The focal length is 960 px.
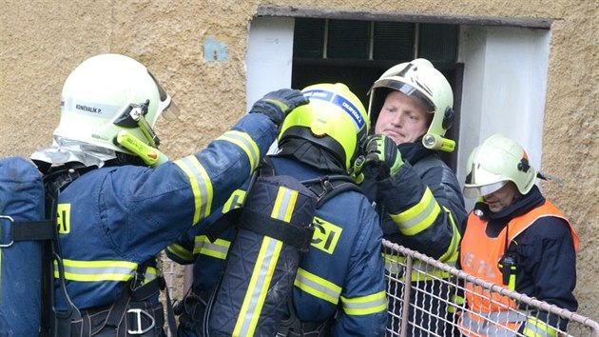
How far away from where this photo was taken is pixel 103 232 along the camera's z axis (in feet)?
10.3

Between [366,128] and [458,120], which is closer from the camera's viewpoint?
[366,128]

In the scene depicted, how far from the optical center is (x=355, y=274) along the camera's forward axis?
3.48 m

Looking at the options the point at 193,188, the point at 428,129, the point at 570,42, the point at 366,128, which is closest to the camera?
the point at 193,188

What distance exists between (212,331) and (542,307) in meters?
1.09

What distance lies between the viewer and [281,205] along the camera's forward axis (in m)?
3.26

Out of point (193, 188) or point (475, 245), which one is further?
point (475, 245)

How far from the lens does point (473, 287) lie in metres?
3.67

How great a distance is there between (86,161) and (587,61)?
11.0 ft

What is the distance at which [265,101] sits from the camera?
3445mm

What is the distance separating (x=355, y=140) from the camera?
366 cm

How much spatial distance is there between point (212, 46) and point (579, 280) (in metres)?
2.53

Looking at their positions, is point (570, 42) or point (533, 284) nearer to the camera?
point (533, 284)

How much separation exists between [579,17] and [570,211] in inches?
44.3

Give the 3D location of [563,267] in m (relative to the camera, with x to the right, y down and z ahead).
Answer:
(1.10, 0.42, 3.99)

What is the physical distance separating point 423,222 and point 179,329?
3.47 feet

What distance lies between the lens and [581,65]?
5559 millimetres

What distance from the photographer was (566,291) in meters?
3.95

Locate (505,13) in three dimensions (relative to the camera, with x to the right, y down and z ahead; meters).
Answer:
(1.18, -0.88, 5.47)

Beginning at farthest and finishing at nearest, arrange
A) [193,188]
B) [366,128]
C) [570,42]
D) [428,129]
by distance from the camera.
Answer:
1. [570,42]
2. [428,129]
3. [366,128]
4. [193,188]

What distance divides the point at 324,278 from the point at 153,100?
90 centimetres

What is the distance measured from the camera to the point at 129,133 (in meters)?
3.37

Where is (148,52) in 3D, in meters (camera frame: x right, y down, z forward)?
(-0.80, -0.61, 5.08)
